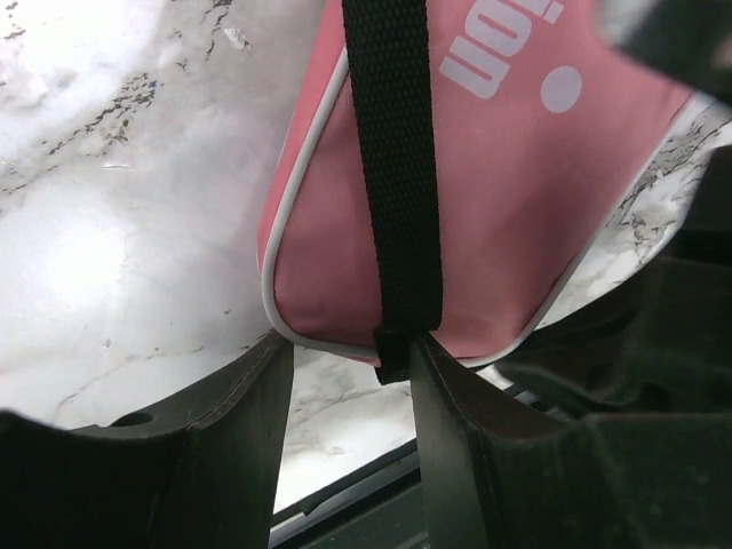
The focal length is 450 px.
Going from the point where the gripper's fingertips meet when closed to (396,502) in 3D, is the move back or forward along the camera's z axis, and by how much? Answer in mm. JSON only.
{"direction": "forward", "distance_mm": 79}

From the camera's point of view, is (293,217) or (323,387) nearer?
(293,217)

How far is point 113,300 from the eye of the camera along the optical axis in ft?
0.429

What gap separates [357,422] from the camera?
18.9cm

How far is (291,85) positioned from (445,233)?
58 millimetres

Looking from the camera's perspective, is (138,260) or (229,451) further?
(138,260)

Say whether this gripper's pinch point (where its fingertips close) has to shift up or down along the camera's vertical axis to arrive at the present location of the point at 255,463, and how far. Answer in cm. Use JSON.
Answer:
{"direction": "down", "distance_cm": 2.0}

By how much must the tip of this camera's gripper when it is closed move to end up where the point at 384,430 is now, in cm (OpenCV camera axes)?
(1.3, 4.8, 4.8)

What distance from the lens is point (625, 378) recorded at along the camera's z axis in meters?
0.071

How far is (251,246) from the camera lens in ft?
0.449

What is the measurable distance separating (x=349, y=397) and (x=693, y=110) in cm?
17.3

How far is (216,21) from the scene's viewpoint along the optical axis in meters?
0.107

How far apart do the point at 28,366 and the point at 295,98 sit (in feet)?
0.364

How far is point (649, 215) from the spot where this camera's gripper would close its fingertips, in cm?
13.9

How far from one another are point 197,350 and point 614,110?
0.141m

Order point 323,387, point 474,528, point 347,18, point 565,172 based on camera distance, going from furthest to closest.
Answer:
point 323,387 > point 565,172 > point 347,18 > point 474,528

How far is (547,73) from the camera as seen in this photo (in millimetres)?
106

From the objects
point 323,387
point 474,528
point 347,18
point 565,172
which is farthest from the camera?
point 323,387

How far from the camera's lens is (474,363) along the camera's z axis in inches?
5.91

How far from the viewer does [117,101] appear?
0.108 m

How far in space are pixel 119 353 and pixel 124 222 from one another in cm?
4.4

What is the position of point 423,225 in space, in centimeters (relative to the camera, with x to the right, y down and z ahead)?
(1.4, -1.4, 11.9)

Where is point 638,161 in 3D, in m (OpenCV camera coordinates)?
(0.075, -0.033, 0.123)

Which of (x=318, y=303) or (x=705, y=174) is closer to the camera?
(x=705, y=174)

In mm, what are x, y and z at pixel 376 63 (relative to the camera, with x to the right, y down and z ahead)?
(2, -48, 99)

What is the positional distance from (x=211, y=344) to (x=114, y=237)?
0.046 m

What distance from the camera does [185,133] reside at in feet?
0.382
